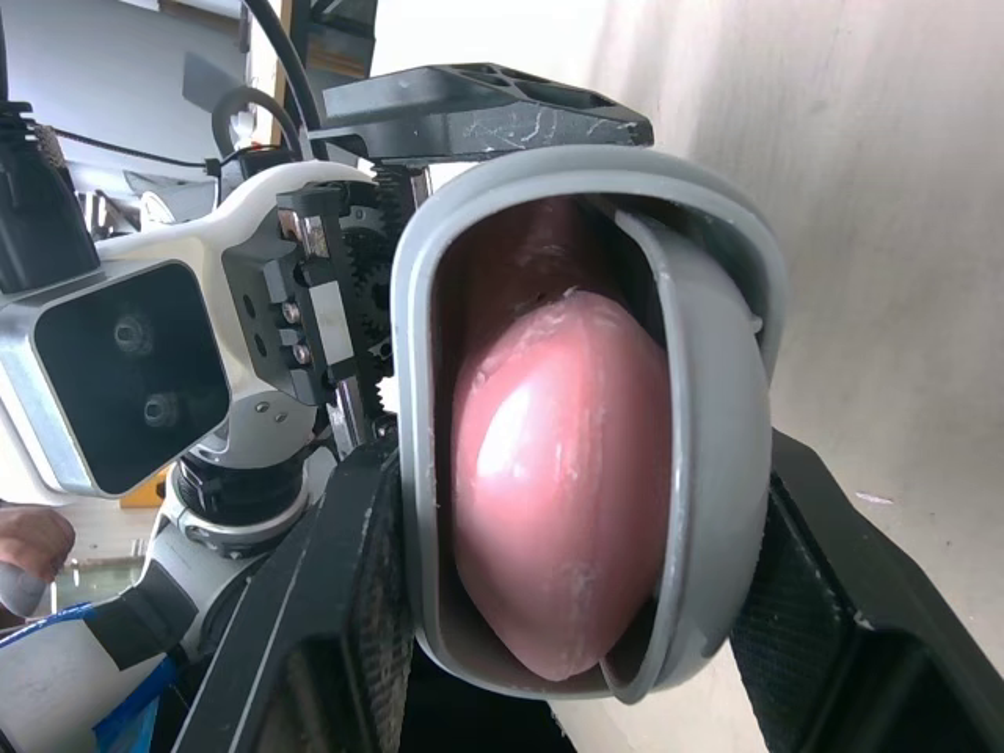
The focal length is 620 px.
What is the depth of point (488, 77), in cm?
9.5
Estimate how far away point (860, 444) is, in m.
0.136
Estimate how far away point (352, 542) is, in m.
0.062
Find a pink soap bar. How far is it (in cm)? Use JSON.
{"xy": [559, 400], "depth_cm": 5.9}
